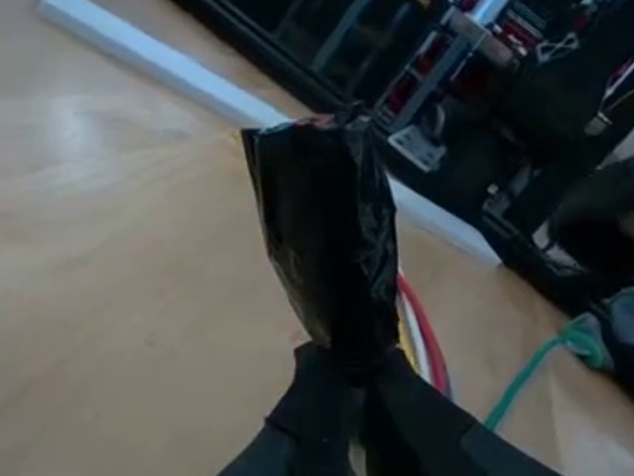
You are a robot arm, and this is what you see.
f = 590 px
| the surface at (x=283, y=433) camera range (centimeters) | 7.1 |
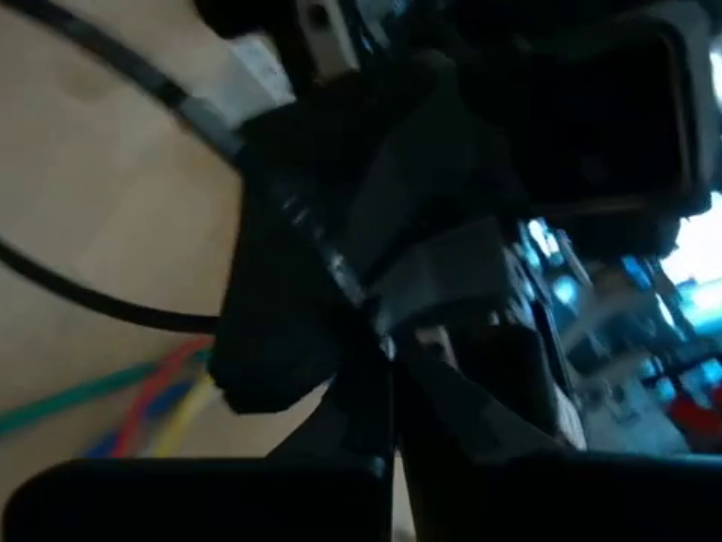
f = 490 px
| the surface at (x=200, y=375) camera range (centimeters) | 21.3 |
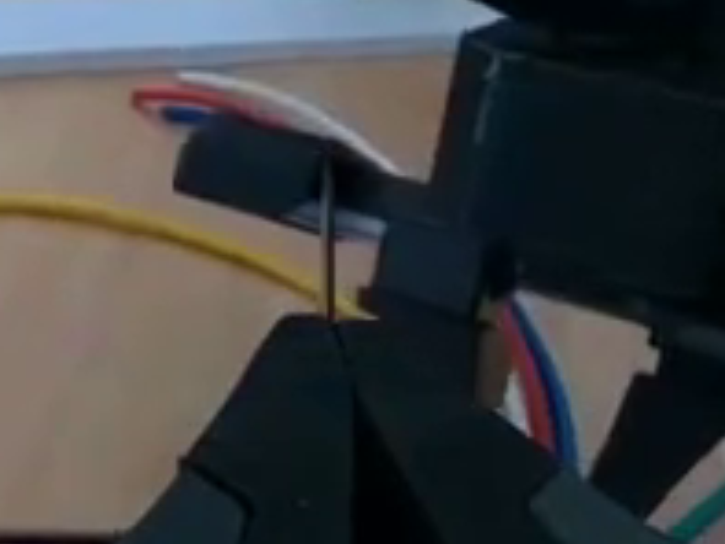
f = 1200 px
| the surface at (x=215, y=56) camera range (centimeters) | 45.2 |
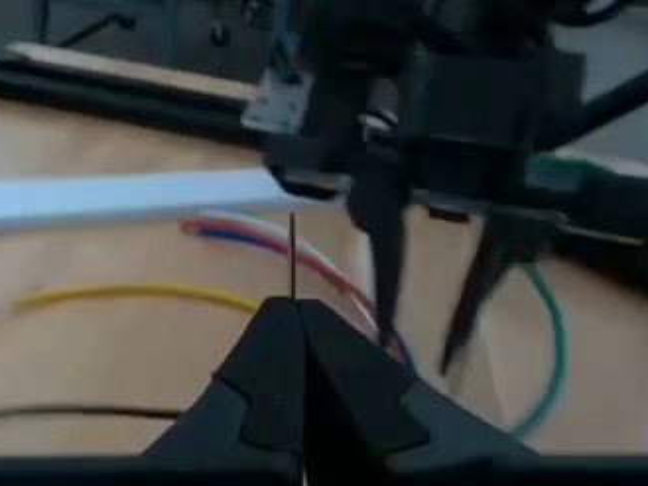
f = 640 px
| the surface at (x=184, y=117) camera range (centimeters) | 56.1 |
